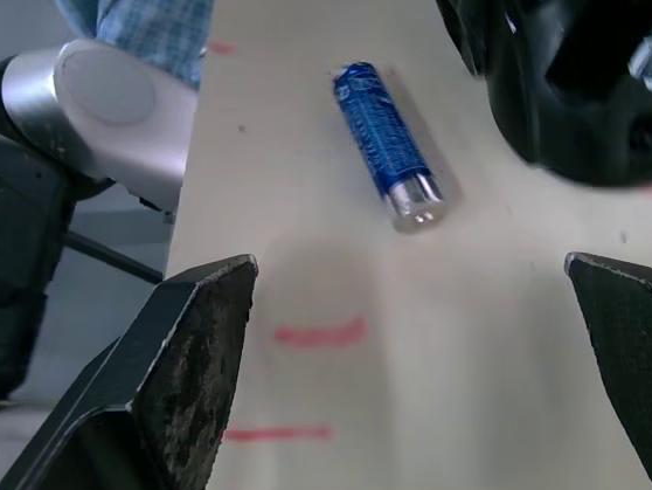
How much jaw opening does the battery require? Give it in centimetres. Tell me briefly.
Looks like 1.3 centimeters.
Can you see whether the small grey rectangular hollow located at (155, 448) or the battery is farther from the camera? Tell me briefly.
The battery.
What distance is there between the small grey rectangular hollow located at (155, 448) and the battery located at (400, 172)? Give it in centimetres. Tell me briefly.
About 7.4 centimeters, straight-line.
